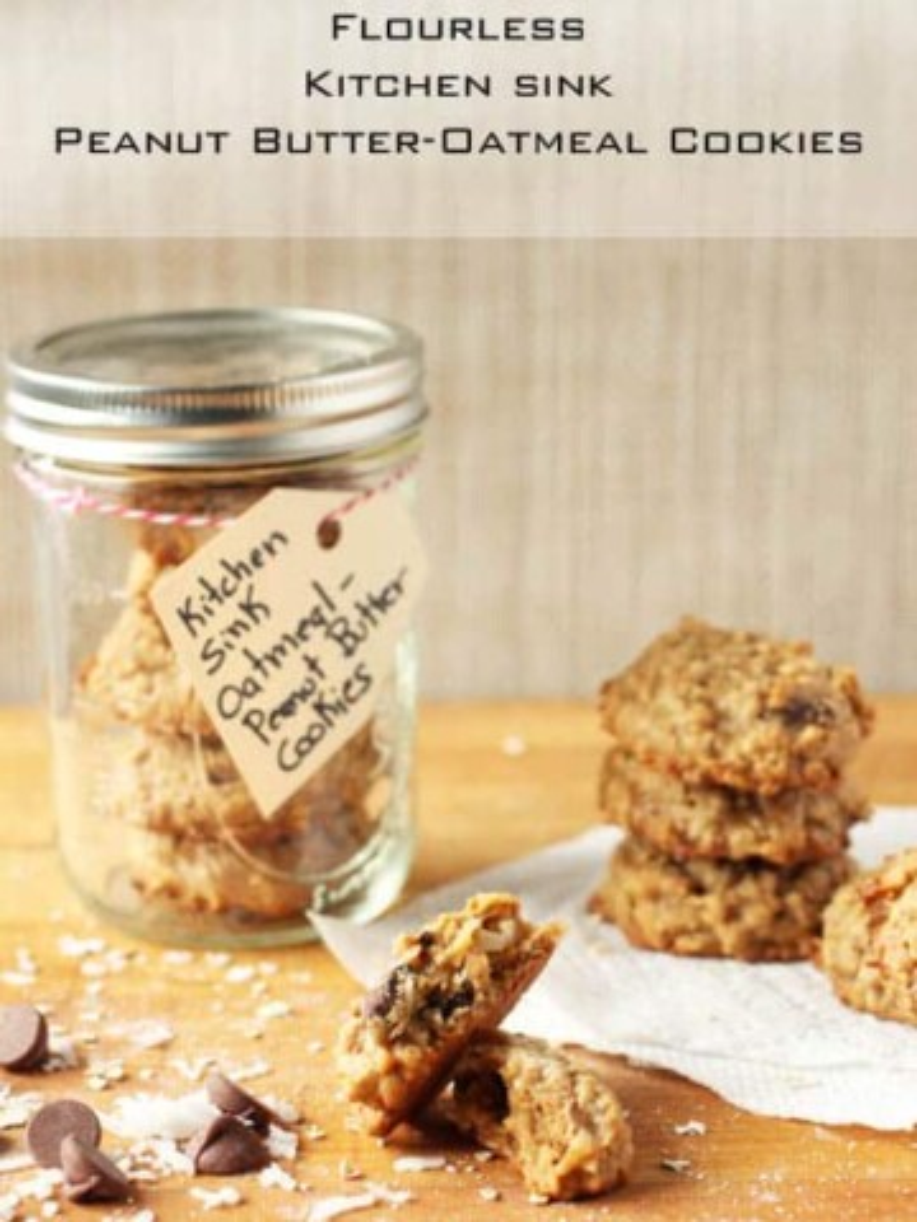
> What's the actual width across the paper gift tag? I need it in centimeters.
5.4 centimetres
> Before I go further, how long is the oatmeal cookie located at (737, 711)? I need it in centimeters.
5.8 centimetres
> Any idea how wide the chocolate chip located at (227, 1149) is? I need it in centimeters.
1.5 centimetres
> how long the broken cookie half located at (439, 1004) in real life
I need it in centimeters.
4.9 centimetres
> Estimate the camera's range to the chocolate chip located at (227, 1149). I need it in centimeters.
65.3 centimetres
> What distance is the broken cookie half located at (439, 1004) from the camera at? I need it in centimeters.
65.9 centimetres
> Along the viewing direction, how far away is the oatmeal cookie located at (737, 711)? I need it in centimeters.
73.0 centimetres
